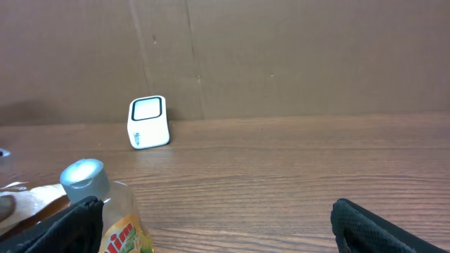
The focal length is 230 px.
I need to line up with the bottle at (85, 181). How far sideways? 10 centimetres left
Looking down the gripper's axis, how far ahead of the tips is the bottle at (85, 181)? 7 centimetres
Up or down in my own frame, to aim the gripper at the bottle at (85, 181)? down
